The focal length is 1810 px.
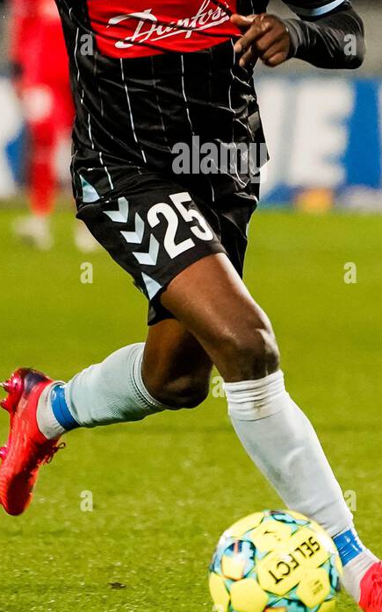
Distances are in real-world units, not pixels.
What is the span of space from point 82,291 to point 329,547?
21.7 feet

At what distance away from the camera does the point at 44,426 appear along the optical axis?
474cm

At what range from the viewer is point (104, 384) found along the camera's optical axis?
4570 mm

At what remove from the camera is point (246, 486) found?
5571 mm

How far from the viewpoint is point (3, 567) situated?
4.54 meters

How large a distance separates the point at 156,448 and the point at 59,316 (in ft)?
10.0

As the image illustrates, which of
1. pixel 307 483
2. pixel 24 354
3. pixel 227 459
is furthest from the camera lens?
pixel 24 354

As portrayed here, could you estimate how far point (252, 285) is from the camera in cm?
1066

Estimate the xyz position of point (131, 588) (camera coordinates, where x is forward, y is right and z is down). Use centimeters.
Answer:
(431, -14, 66)

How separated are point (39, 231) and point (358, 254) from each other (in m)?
2.15

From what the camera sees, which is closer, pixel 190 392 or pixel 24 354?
pixel 190 392

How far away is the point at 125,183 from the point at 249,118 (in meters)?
0.36

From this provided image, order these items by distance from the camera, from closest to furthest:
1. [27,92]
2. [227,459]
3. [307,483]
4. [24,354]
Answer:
1. [307,483]
2. [227,459]
3. [24,354]
4. [27,92]

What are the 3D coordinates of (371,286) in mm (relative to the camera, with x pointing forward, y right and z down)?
(10582, 1055, -115)

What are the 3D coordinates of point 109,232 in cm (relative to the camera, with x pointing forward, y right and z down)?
(421, -19, -17)

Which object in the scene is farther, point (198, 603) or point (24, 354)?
point (24, 354)

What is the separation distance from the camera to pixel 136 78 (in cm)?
420

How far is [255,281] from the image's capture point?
35.5ft

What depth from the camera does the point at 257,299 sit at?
992 centimetres

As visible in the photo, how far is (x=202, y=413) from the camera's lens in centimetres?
708

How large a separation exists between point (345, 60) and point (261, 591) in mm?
1243

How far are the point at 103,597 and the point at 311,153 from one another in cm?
1051
